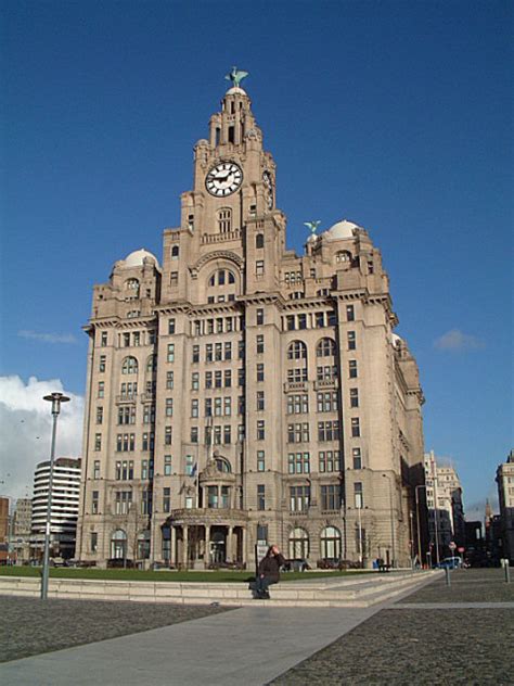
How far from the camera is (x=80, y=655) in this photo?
15.9m

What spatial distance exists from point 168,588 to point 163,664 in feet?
62.4

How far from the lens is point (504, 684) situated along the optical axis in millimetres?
12828

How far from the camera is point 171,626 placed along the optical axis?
21641mm

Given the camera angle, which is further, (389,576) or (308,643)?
(389,576)

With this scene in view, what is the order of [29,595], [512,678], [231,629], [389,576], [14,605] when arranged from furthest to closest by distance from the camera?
[389,576]
[29,595]
[14,605]
[231,629]
[512,678]

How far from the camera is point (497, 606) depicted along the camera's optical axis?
28.9 metres

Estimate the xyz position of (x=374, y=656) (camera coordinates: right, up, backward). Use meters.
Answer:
(2.57, -6.84, -16.03)

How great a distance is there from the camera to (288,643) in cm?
1828

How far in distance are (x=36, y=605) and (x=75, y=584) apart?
7418 mm

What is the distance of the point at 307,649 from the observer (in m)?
17.1

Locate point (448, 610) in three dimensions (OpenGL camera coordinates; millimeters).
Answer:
(7161, -10001, -27422)

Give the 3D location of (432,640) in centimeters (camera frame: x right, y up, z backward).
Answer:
(440, -748, -1841)

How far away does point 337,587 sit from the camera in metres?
35.8

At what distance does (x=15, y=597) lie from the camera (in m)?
34.5

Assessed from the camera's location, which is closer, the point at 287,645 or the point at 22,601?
the point at 287,645

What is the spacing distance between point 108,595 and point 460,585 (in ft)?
91.1

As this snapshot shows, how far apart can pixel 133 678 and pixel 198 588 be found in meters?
20.3

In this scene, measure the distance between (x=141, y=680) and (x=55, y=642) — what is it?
5794mm

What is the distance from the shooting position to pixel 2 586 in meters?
37.5

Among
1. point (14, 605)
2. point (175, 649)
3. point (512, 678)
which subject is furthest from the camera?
point (14, 605)

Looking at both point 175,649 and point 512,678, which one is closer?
point 512,678

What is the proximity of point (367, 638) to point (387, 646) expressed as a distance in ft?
5.24
